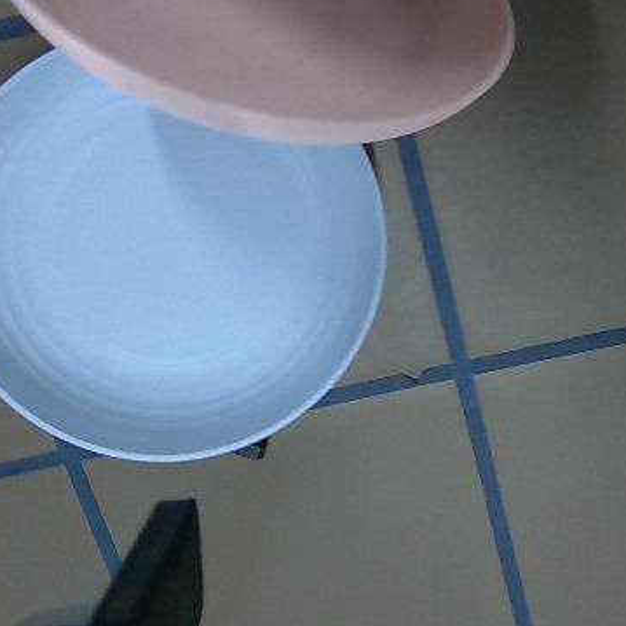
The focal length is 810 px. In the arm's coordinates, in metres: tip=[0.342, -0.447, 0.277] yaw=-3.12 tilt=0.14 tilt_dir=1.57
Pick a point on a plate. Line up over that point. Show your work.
Plate: at (161, 279)
Spot straight below the gripper: (404, 199)
Error right in the image: about -0.127 m
Error up in the image: about -0.032 m
Image right, in the arm's axes = (cos(yaw), sin(yaw)) = (cos(-3.12), sin(-3.12)) = (-1.000, -0.022)
Image up, in the arm's axes = (-sin(yaw), cos(yaw)) = (0.022, -1.000)
Move = error right * image right + error up * image up = -0.127 * (-1.000, -0.022) + (-0.032) * (0.022, -1.000) = (0.126, 0.035) m
New position = tip + move = (0.342, -0.447) + (0.126, 0.035) = (0.468, -0.412) m
Length of the move = sqrt(0.126^2 + 0.035^2) = 0.131 m
Lined up before moving (within 0.02 m)? 0.131 >= 0.02, so no
